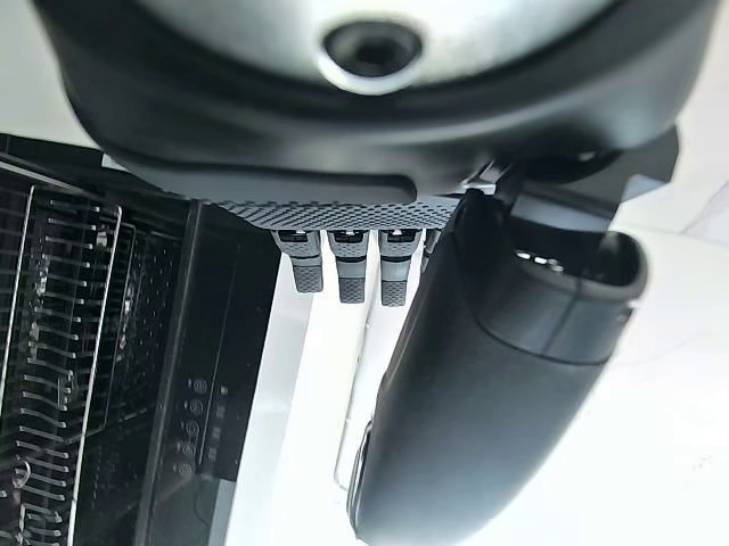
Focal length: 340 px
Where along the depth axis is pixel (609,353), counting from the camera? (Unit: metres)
0.057 metres
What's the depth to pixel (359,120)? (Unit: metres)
0.052 metres
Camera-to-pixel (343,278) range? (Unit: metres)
0.184 metres
